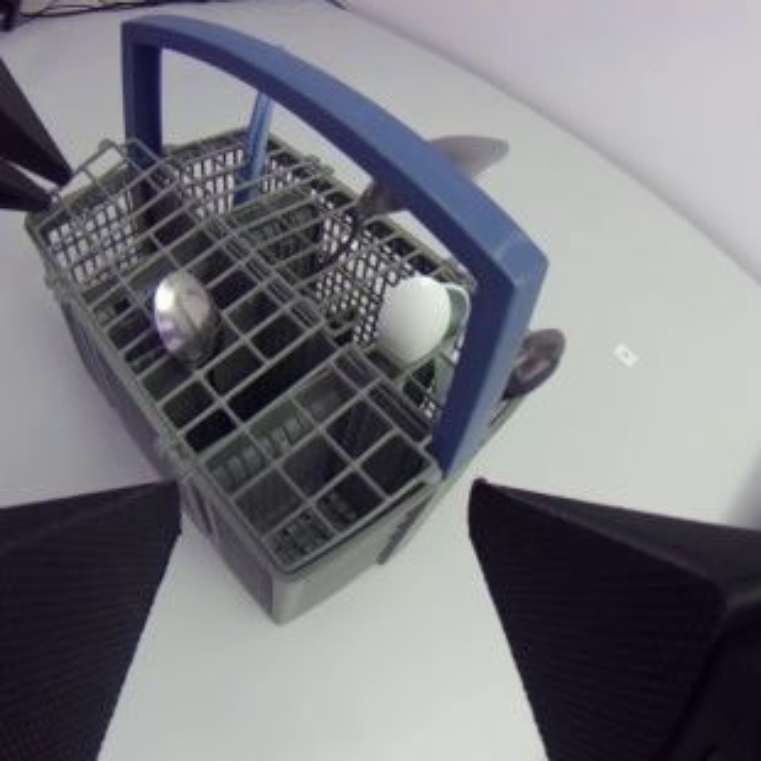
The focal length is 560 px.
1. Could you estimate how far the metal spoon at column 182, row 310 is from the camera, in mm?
190 millimetres
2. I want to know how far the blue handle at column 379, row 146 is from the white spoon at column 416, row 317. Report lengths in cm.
8.0 centimetres
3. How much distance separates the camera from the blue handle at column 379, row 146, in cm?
13.6 centimetres
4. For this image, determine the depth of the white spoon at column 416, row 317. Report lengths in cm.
20.3 centimetres
